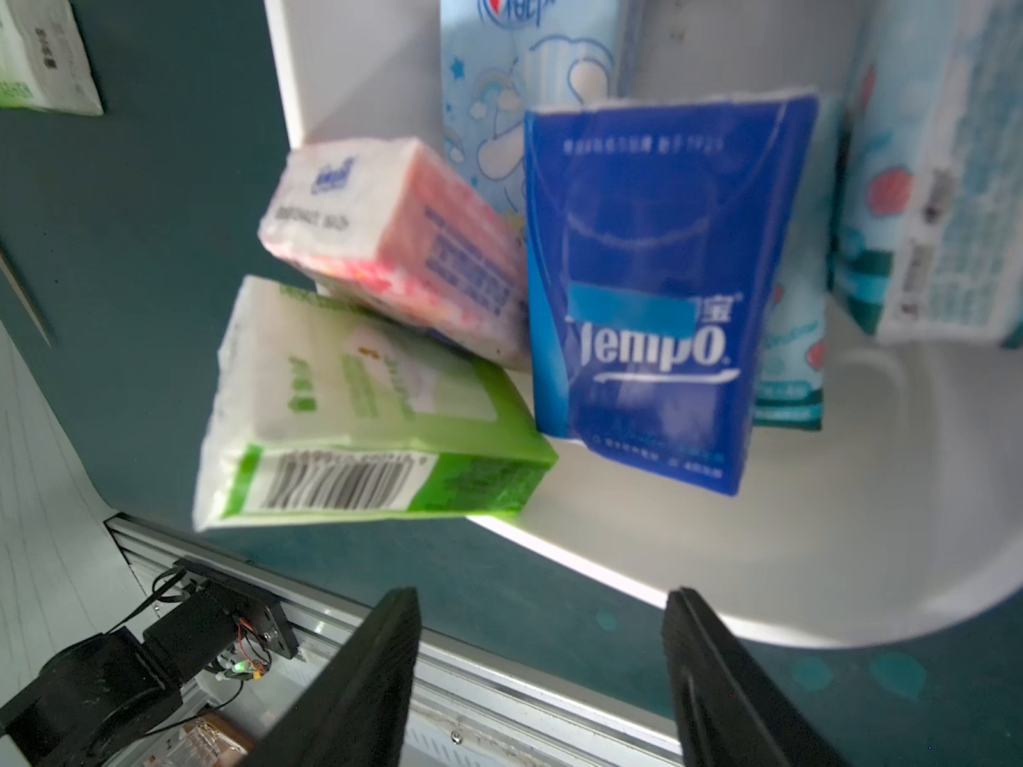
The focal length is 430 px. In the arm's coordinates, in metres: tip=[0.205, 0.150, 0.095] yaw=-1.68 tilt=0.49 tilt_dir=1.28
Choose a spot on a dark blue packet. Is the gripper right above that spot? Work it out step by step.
Dark blue packet: pixel (660, 190)
Going straight down, the gripper lands at: (581, 559)
Offset right in the image ≈ 0.009 m
Offset up in the image ≈ 0.082 m
Image right, in the arm's axes = (cos(yaw), sin(yaw)) = (cos(-1.68), sin(-1.68)) = (-0.109, -0.994)
Image up, in the arm's axes = (-sin(yaw), cos(yaw)) = (0.994, -0.109)
Move = offset right × image right + offset up × image up = 0.009 × (-0.109, -0.994) + 0.082 × (0.994, -0.109) = (0.081, -0.018) m
Target = tip + move = (0.205, 0.150) + (0.081, -0.018) = (0.286, 0.132) m
Distance to move = √(0.081² + (-0.018)²) = 0.083 m
Lined up (within 0.02 m)? 0.083 ≥ 0.02, so no
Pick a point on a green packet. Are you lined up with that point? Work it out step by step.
Green packet: pixel (362, 424)
Going straight down, the gripper lands at: (581, 559)
Offset right in the image ≈ -0.034 m
Offset up in the image ≈ 0.044 m
Image right, in the arm's axes = (cos(yaw), sin(yaw)) = (cos(-1.68), sin(-1.68)) = (-0.109, -0.994)
Image up, in the arm's axes = (-sin(yaw), cos(yaw)) = (0.994, -0.109)
Move = offset right × image right + offset up × image up = -0.034 × (-0.109, -0.994) + 0.044 × (0.994, -0.109) = (0.047, 0.029) m
Target = tip + move = (0.205, 0.150) + (0.047, 0.029) = (0.252, 0.179) m
Distance to move = √(0.047² + 0.029²) = 0.055 m
Lined up (within 0.02 m)? 0.055 ≥ 0.02, so no
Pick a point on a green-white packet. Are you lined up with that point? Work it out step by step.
Green-white packet: pixel (21, 36)
Going straight down, the gripper lands at: (581, 559)
Offset right in the image ≈ -0.332 m
Offset up in the image ≈ 0.154 m
Image right, in the arm's axes = (cos(yaw), sin(yaw)) = (cos(-1.68), sin(-1.68)) = (-0.109, -0.994)
Image up, in the arm's axes = (-sin(yaw), cos(yaw)) = (0.994, -0.109)
Move = offset right × image right + offset up × image up = -0.332 × (-0.109, -0.994) + 0.154 × (0.994, -0.109) = (0.189, 0.313) m
Target = tip + move = (0.205, 0.150) + (0.189, 0.313) = (0.394, 0.463) m
Distance to move = √(0.189² + 0.313²) = 0.366 m
Lined up (within 0.02 m)? 0.366 ≥ 0.02, so no
